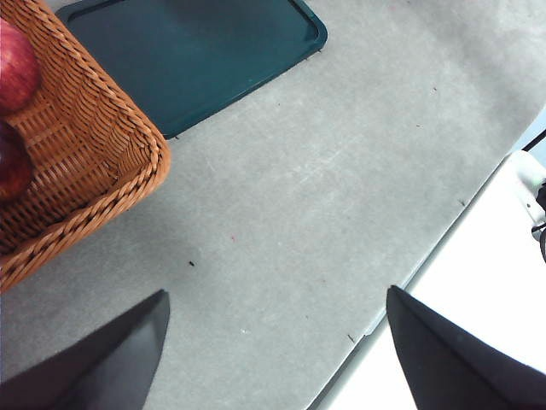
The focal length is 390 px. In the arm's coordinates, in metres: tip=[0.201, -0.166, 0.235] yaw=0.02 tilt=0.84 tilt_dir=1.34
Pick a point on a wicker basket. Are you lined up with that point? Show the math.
Wicker basket: at (99, 154)
Spot straight below the gripper: (210, 355)
Offset right in the image ≈ -0.107 m
Offset up in the image ≈ 0.155 m
Image right, in the arm's axes = (cos(yaw), sin(yaw)) = (cos(0.02), sin(0.02)) = (1.000, 0.020)
Image up, in the arm's axes = (-sin(yaw), cos(yaw)) = (-0.020, 1.000)
Move = offset right × image right + offset up × image up = -0.107 × (1.000, 0.020) + 0.155 × (-0.020, 1.000) = (-0.110, 0.153) m
New position = tip + move = (0.201, -0.166) + (-0.110, 0.153) = (0.091, -0.013) m
Distance to move = √((-0.110)² + 0.153²) = 0.188 m
Lined up (within 0.02 m)? 0.188 ≥ 0.02, so no
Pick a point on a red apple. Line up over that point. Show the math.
Red apple: at (20, 68)
Spot straight below the gripper: (210, 355)
Offset right in the image ≈ -0.157 m
Offset up in the image ≈ 0.183 m
Image right, in the arm's axes = (cos(yaw), sin(yaw)) = (cos(0.02), sin(0.02)) = (1.000, 0.020)
Image up, in the arm's axes = (-sin(yaw), cos(yaw)) = (-0.020, 1.000)
Move = offset right × image right + offset up × image up = -0.157 × (1.000, 0.020) + 0.183 × (-0.020, 1.000) = (-0.161, 0.180) m
New position = tip + move = (0.201, -0.166) + (-0.161, 0.180) = (0.040, 0.014) m
Distance to move = √((-0.161)² + 0.180²) = 0.241 m
Lined up before moving (within 0.02 m)? 0.241 ≥ 0.02, so no
